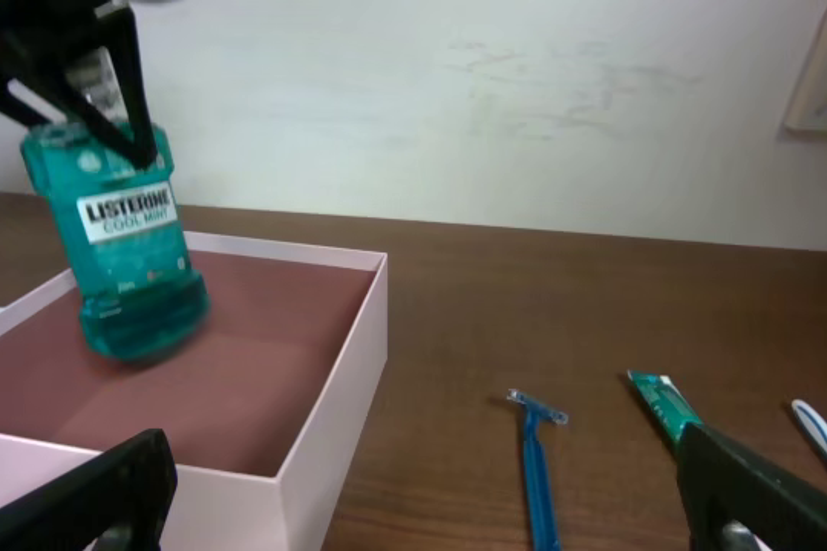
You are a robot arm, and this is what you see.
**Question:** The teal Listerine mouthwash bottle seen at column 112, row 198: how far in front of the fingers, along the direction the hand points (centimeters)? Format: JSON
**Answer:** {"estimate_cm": 19.0}

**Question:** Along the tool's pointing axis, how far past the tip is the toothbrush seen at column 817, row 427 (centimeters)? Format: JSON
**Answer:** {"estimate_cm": 18.4}

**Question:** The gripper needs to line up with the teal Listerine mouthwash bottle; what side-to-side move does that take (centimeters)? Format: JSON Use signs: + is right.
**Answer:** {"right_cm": -16.5}

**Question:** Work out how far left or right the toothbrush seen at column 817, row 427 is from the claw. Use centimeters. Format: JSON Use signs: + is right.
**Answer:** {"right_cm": 26.7}

